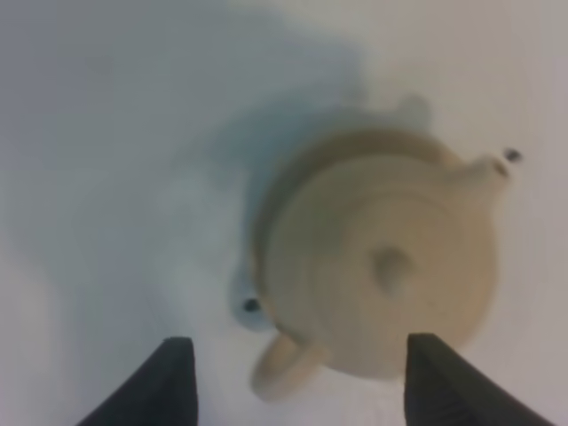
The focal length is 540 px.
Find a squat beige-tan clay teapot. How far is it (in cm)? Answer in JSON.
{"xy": [374, 250], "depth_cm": 19.7}
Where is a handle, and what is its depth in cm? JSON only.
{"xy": [287, 364], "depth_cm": 21.5}
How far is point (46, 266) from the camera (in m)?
0.26
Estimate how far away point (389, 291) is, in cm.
19.6
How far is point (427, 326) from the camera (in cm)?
19.8
